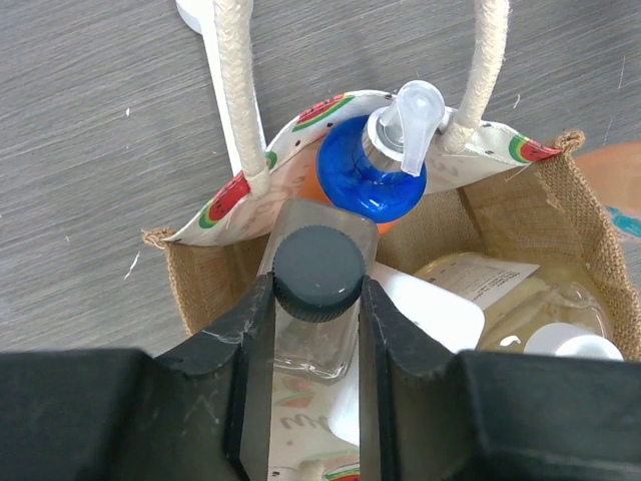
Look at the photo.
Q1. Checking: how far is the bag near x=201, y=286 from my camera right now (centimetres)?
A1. 20.1 centimetres

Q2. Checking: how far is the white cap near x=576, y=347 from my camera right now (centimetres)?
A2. 14.4 centimetres

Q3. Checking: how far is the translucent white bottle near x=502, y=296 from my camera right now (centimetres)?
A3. 18.3 centimetres

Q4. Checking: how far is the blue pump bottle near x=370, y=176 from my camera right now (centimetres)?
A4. 17.9 centimetres

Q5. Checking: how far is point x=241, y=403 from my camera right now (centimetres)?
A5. 6.8 centimetres

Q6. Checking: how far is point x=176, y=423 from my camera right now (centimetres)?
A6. 4.7 centimetres

